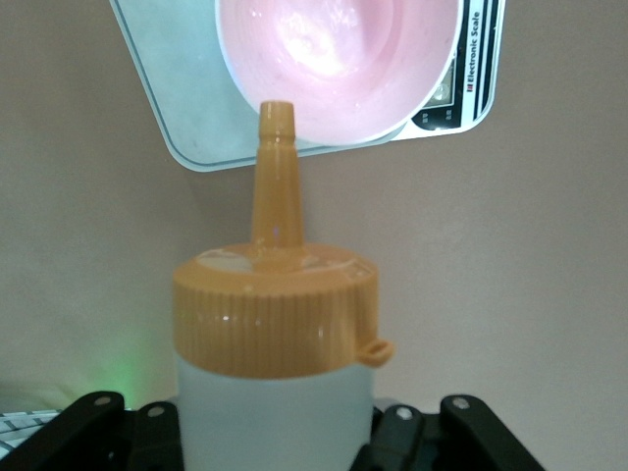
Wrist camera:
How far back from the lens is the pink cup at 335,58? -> 20.0 cm
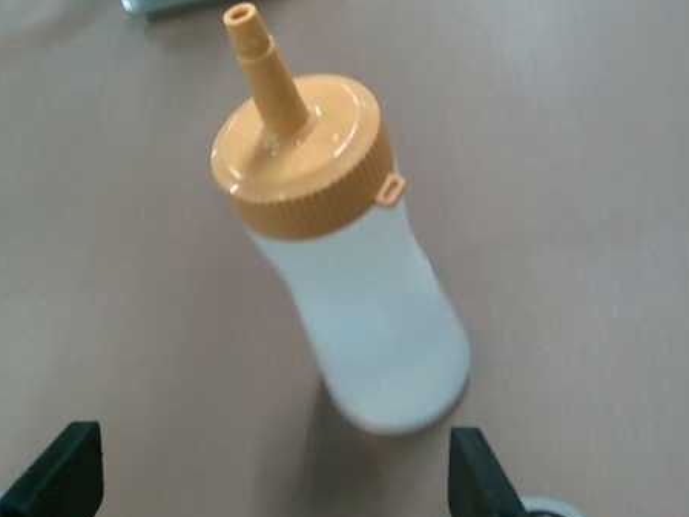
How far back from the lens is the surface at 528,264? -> 30.5 cm
